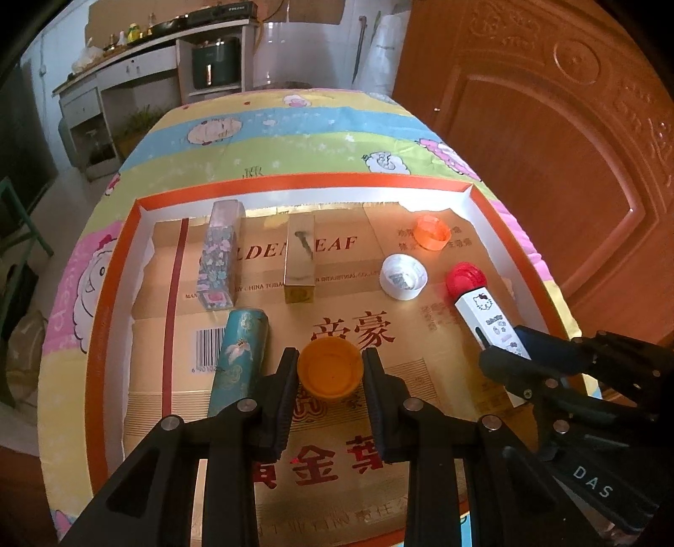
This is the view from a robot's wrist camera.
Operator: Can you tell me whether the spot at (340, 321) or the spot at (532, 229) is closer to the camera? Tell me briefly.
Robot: The spot at (340, 321) is closer to the camera.
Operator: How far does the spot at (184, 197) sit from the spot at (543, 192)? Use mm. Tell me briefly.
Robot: 543 millimeters or so.
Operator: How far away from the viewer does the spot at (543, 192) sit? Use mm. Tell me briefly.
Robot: Roughly 339 millimeters.
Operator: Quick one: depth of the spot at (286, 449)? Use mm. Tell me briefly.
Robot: Somewhere near 106 millimeters.
